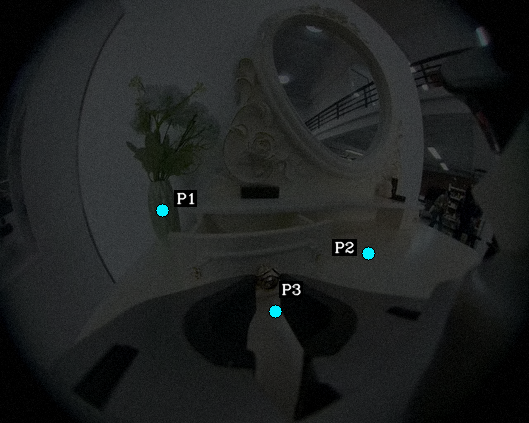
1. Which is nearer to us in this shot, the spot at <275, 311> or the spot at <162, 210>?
spot at <275, 311>
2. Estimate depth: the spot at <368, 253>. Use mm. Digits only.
203
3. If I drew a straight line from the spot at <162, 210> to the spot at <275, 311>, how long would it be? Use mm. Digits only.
229
